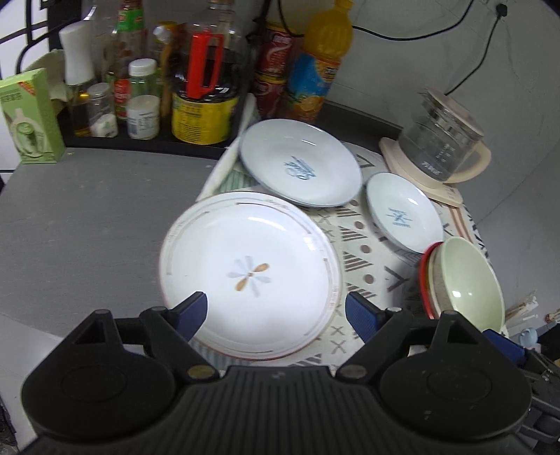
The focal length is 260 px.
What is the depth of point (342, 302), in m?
0.306
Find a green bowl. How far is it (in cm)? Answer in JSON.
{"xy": [466, 280], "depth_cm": 30.6}
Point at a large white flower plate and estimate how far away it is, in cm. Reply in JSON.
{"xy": [250, 277], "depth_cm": 28.9}
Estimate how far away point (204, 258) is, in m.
0.282
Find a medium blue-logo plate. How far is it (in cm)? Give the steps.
Location: (301, 168)
Edge pixels: (243, 135), (359, 191)
Size in the image = sqrt((359 - 243)**2 + (191 - 135)**2) = 129 px
Physical size ~ 19.6 cm
Depth = focal length * physical size / size in the image = 260 * 19.6 / 129 = 39.5 cm
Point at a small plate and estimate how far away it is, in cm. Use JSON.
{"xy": [403, 217], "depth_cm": 42.7}
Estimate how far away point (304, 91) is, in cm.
41.3
